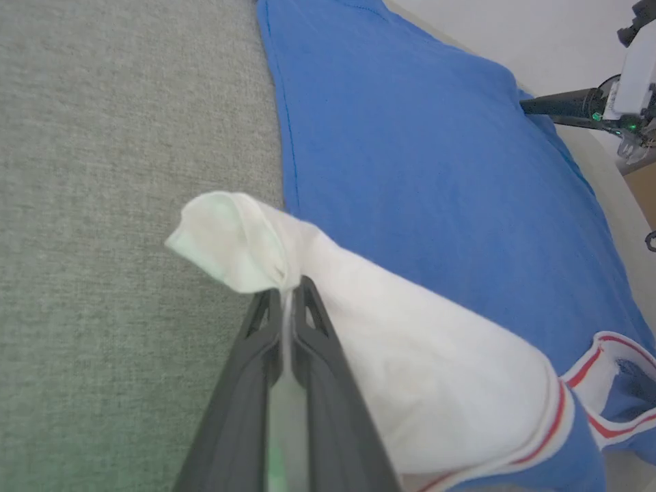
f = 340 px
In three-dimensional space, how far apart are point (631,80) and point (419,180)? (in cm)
approx. 24.3 cm

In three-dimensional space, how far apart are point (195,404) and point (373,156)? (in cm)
approx. 13.8 cm

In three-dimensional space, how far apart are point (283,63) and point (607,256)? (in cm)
approx. 32.0 cm

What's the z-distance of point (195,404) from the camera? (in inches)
approx. 4.0 in

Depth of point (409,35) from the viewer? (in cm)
approx. 26.2 cm

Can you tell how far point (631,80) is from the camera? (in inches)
approx. 11.2 in

